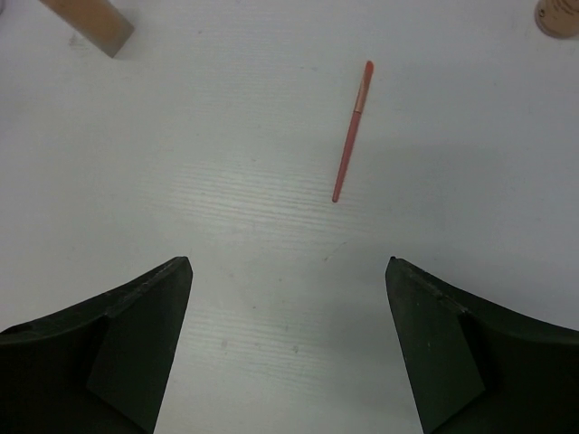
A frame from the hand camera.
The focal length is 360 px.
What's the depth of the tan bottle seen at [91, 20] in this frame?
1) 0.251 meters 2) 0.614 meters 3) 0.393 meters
1) 0.251 meters
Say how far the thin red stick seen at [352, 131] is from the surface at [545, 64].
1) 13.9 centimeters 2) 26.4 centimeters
1) 13.9 centimeters
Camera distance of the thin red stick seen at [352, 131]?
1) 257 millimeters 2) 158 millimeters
1) 257 millimeters
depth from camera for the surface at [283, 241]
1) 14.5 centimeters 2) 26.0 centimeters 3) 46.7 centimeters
2) 26.0 centimeters
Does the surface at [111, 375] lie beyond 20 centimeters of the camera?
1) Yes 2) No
2) No
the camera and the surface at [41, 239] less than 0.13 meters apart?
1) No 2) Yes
1) No
